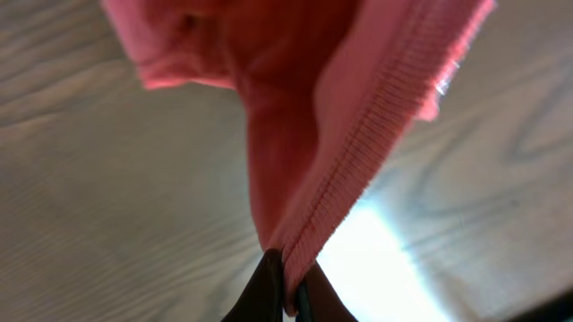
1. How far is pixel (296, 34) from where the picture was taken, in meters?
0.20
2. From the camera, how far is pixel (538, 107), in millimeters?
243
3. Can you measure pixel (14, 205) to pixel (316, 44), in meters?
0.27
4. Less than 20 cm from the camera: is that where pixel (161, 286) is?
no
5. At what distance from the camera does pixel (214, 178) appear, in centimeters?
24
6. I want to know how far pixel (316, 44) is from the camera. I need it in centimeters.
20
